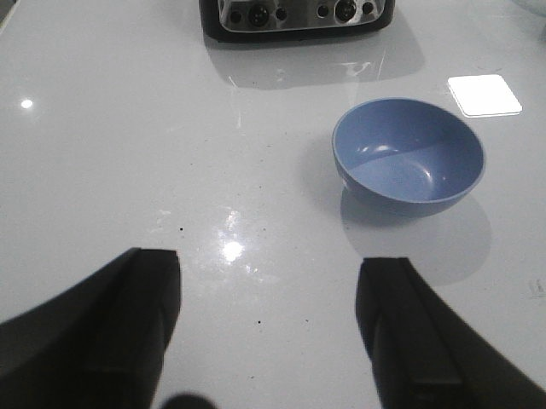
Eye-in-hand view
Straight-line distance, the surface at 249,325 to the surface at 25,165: 301 millimeters.
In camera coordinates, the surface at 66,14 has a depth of 655 millimeters.
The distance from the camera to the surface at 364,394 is 300 millimeters.
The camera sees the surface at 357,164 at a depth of 430 millimeters.
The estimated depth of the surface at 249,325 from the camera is 332 millimeters.
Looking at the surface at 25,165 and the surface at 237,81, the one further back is the surface at 237,81.
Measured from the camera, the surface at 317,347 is 321 millimeters away.
